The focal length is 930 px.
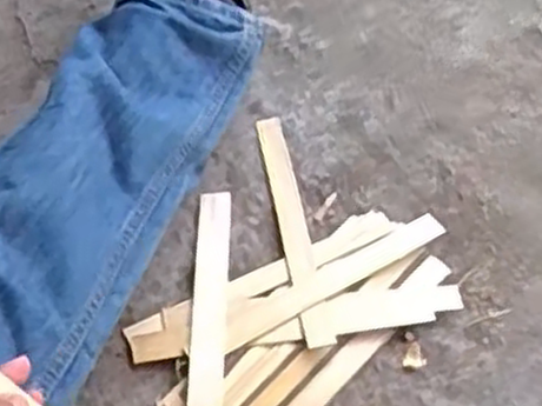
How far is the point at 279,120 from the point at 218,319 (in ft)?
0.672

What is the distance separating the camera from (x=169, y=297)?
0.720 m

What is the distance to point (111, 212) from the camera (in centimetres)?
66.4

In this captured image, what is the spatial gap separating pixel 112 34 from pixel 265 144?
163 mm

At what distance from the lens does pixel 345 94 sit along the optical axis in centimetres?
84.0

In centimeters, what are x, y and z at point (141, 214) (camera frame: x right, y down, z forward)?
(-9.4, 0.9, 68.2)

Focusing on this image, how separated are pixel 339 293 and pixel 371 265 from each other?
3.5 cm

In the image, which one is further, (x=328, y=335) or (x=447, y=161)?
(x=447, y=161)

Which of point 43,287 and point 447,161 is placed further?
point 447,161

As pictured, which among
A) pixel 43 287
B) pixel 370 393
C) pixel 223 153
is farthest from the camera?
pixel 223 153

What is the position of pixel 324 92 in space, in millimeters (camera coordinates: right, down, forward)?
(48, -100, 841)

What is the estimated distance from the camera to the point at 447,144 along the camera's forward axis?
818mm

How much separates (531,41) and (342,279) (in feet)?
1.089

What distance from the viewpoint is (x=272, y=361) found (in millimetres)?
686

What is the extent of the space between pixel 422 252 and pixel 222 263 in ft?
0.522

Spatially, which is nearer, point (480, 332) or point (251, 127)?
point (480, 332)

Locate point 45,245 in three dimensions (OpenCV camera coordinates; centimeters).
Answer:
(-14.8, 2.8, 61.2)

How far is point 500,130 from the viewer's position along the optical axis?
83.0cm

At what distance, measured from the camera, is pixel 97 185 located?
0.657 metres

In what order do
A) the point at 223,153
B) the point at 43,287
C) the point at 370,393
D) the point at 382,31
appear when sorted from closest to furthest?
the point at 43,287, the point at 370,393, the point at 223,153, the point at 382,31

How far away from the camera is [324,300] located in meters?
0.714

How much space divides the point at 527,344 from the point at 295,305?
0.181m

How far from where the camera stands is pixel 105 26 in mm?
737
